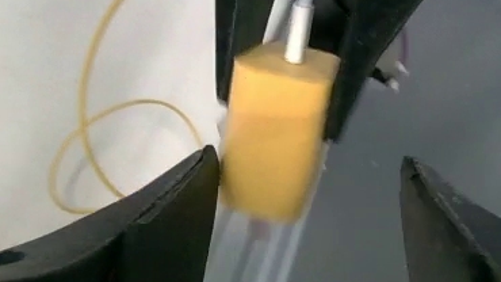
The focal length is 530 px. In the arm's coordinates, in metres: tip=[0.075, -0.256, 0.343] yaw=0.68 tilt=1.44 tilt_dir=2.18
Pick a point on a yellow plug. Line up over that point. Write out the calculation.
Yellow plug: at (276, 128)
Going straight down, the gripper lands at: (310, 165)
Gap right in the picture ≈ -0.013 m
Gap up in the picture ≈ 0.006 m
Picture right, in the arm's axes = (cos(yaw), sin(yaw)) = (cos(0.68), sin(0.68)) = (0.778, 0.629)
Picture up, in the arm's axes = (-sin(yaw), cos(yaw)) = (-0.629, 0.778)
Move = gap right × picture right + gap up × picture up = -0.013 × (0.778, 0.629) + 0.006 × (-0.629, 0.778) = (-0.014, -0.004) m
Target = tip + move = (0.075, -0.256) + (-0.014, -0.004) = (0.061, -0.260) m
Distance to move = √((-0.014)² + (-0.004)²) = 0.015 m
Lined up before the move (within 0.02 m)? 0.015 < 0.02, so yes
